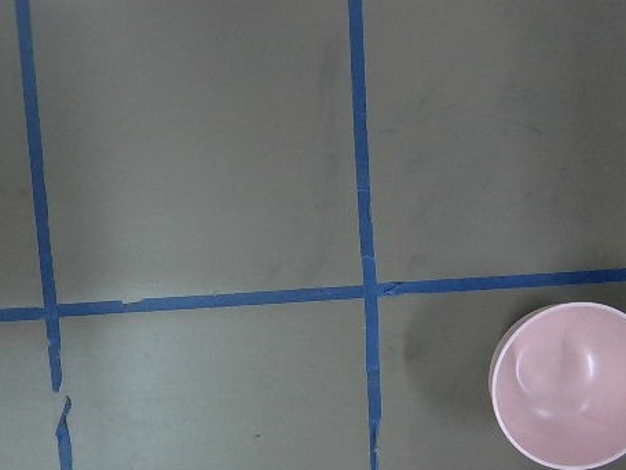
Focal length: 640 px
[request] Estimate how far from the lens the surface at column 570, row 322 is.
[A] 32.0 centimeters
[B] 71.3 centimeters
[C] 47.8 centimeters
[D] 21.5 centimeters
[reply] C
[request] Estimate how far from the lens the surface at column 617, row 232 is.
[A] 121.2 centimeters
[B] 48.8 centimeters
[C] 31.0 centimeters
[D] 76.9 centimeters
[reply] B
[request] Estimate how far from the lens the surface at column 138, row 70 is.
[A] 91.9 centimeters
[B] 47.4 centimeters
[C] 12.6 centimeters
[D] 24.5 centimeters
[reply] B
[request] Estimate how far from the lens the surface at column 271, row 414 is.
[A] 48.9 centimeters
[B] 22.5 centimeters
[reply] A
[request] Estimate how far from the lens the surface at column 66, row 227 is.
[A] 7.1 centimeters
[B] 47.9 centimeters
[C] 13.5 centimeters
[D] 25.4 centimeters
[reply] B
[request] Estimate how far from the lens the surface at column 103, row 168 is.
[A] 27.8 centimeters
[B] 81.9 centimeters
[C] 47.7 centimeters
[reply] C
